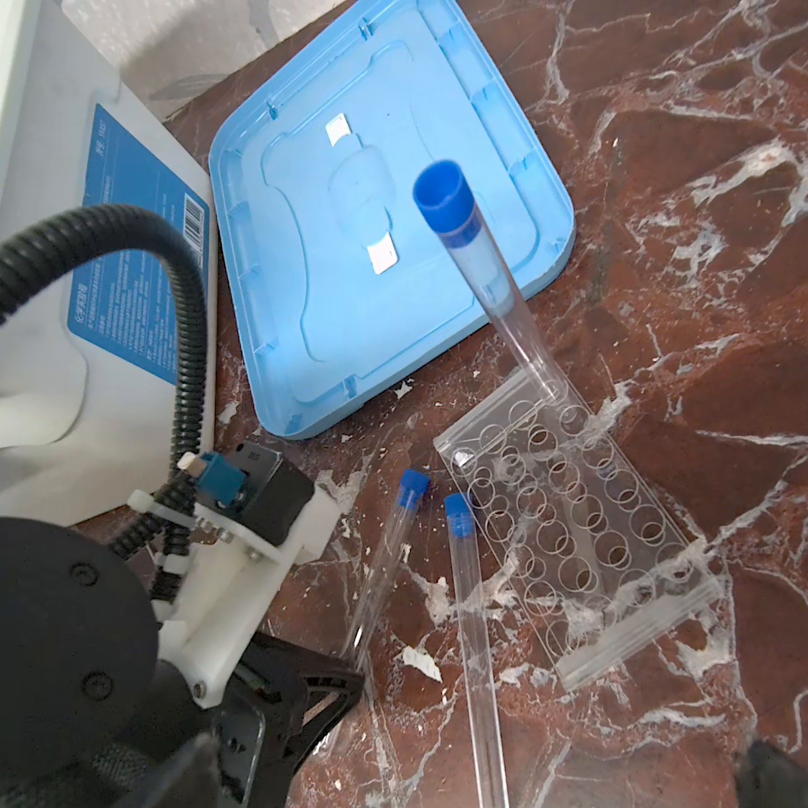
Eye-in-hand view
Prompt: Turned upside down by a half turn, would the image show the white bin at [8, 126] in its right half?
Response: Yes

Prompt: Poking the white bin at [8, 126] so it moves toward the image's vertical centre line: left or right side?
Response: Left

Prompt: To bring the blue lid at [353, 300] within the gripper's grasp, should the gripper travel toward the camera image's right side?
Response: No

